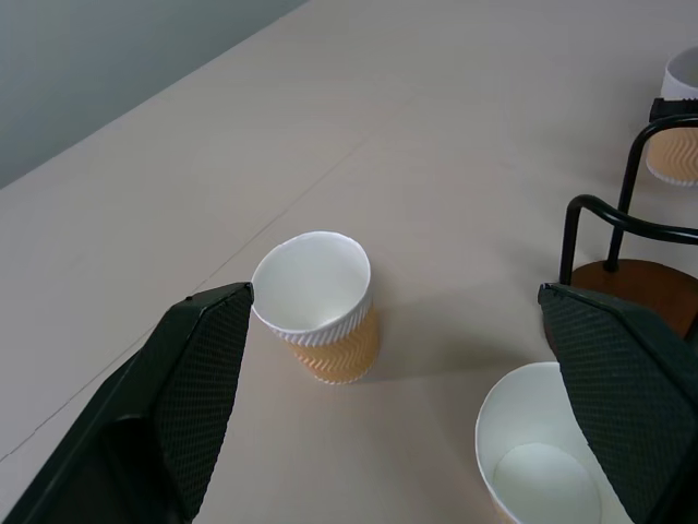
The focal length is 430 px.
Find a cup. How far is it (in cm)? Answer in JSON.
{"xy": [311, 283], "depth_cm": 28.7}
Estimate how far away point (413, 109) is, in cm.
48.3
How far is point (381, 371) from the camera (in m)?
0.299
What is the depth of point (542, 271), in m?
0.315
